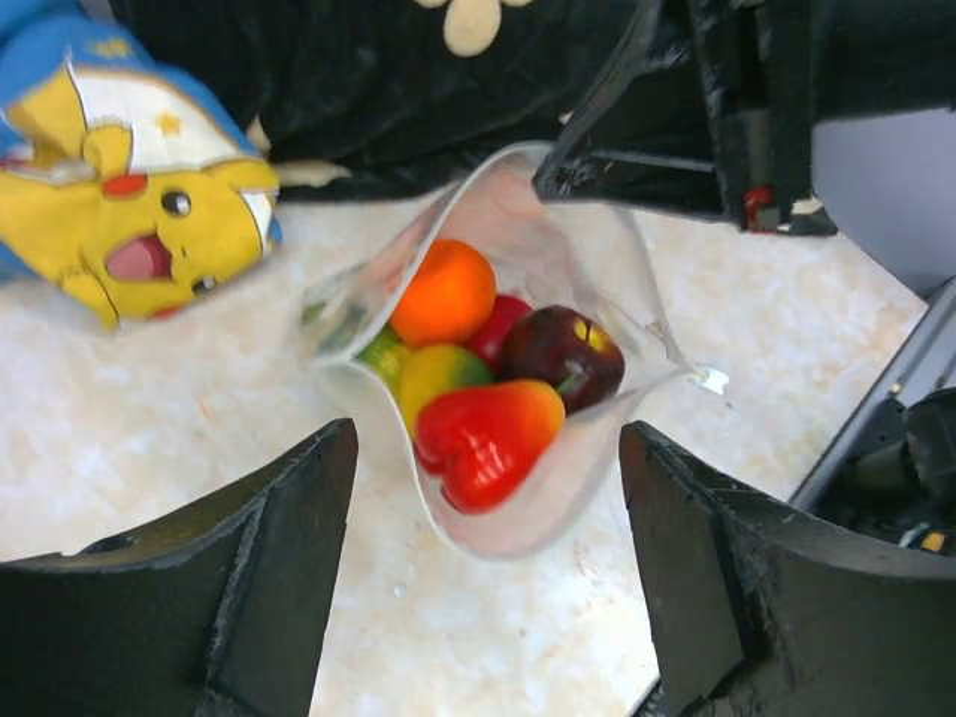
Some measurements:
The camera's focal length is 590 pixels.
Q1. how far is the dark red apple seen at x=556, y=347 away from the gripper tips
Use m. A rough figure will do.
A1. ~0.20 m

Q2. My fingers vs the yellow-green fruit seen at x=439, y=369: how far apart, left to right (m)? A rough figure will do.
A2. 0.03 m left

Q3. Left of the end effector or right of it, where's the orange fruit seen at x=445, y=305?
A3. Left

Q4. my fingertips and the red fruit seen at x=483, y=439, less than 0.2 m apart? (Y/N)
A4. Y

